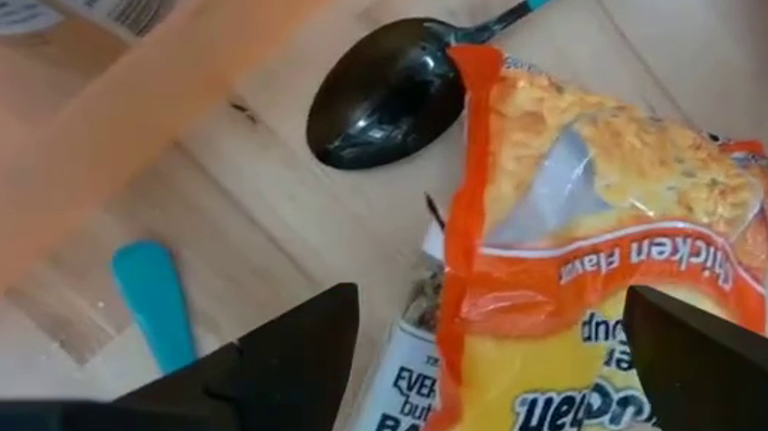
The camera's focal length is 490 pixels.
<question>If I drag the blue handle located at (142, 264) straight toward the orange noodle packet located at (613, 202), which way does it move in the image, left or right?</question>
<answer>right</answer>
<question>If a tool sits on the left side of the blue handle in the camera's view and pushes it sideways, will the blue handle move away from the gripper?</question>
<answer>no</answer>
